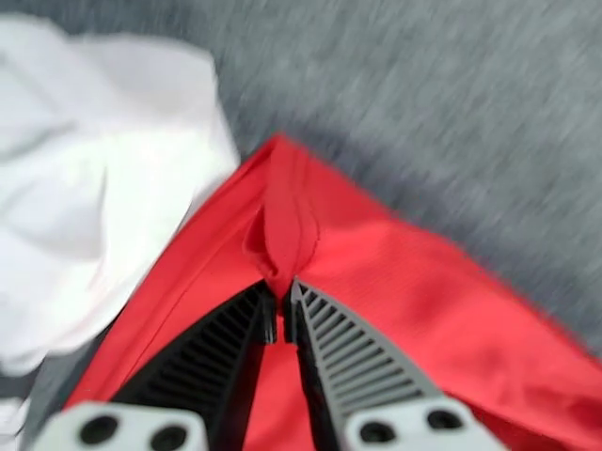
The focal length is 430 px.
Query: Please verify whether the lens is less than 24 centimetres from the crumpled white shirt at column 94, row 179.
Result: Yep.
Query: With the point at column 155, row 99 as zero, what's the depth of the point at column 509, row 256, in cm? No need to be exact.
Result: The camera's distance to the point at column 509, row 256 is greater than its distance to the point at column 155, row 99 by 3 centimetres.
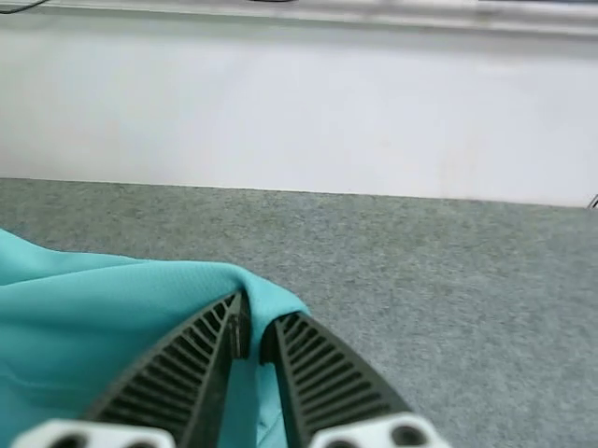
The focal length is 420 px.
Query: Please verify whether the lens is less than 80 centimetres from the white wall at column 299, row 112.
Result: Yep.
